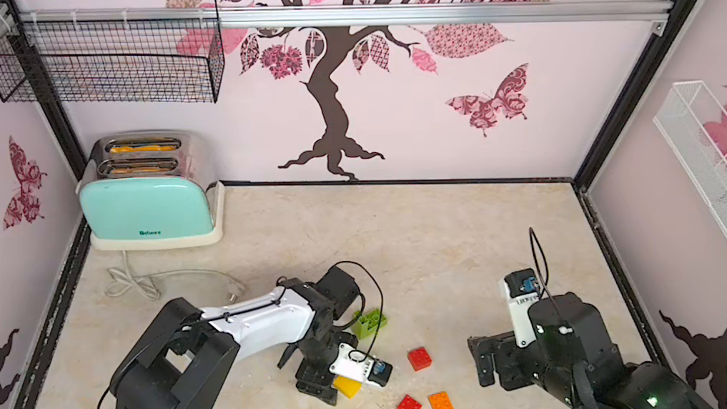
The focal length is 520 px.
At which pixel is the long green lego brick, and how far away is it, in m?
(367, 327), 0.956 m
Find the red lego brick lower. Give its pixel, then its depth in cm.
(409, 408), 87.2 cm
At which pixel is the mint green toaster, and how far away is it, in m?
(136, 183), 1.006 m
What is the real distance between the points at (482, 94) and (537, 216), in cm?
30.8
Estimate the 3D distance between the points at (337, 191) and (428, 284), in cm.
31.6
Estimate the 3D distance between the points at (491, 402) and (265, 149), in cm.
72.3
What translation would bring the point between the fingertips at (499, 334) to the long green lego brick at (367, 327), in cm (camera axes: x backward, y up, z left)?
-19.8, -2.5, 17.2
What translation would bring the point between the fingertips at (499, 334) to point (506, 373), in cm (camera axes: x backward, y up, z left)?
10.0, -2.9, 2.7
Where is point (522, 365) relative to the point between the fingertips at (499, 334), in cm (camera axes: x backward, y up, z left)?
11.3, -1.5, 1.2
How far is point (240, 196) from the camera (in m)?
1.219
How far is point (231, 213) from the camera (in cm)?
119.3
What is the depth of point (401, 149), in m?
1.225
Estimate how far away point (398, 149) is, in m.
1.221
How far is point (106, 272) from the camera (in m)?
1.025
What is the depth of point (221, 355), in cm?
50.5
